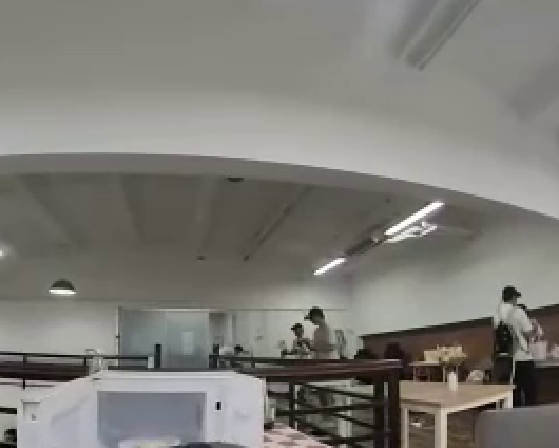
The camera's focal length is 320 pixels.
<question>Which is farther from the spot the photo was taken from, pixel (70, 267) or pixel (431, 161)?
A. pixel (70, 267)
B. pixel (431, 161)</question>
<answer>A</answer>
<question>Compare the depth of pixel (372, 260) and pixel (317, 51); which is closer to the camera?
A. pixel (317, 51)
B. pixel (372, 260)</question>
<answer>A</answer>
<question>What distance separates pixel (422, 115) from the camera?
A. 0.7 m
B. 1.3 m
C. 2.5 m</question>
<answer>C</answer>
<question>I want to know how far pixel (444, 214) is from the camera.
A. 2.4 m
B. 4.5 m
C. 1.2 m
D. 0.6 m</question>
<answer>B</answer>
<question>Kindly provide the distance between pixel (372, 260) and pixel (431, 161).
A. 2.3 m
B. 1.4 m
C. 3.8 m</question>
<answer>C</answer>
